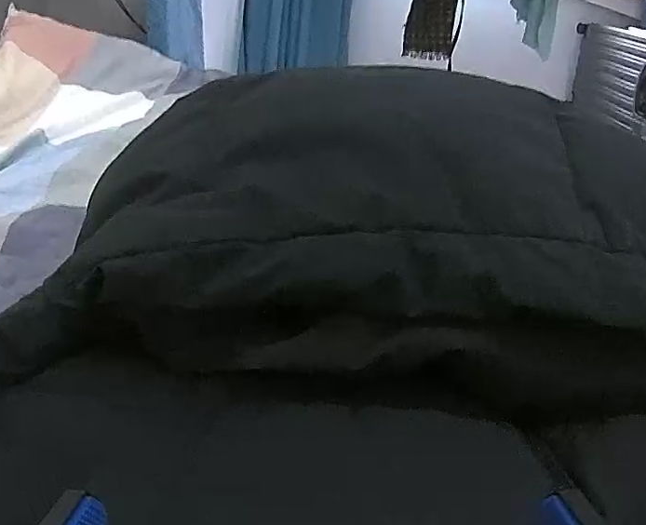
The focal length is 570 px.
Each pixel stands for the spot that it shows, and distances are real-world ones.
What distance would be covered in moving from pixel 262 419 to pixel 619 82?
2.113 meters

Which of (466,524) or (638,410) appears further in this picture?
(638,410)

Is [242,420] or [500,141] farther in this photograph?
[500,141]

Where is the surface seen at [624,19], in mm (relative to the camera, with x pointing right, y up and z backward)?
(1266, 1079, -2053)

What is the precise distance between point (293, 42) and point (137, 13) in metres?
0.864

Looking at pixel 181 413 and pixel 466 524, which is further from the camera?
pixel 181 413

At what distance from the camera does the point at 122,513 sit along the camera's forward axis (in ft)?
0.607

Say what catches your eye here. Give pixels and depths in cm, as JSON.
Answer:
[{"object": "big black padded jacket", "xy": [381, 429], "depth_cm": 23.9}]

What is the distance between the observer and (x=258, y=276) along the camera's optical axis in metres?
0.245

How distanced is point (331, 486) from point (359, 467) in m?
0.016

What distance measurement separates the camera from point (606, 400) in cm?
26.1

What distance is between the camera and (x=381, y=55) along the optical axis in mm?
2224

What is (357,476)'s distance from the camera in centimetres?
21.3

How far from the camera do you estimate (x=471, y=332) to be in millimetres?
245

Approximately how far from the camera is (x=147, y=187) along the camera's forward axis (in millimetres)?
279

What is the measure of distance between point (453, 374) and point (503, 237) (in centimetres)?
6.6

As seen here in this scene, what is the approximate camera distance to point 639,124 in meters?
1.761

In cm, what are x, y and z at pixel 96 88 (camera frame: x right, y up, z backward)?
(-34.8, 27.7, -81.6)
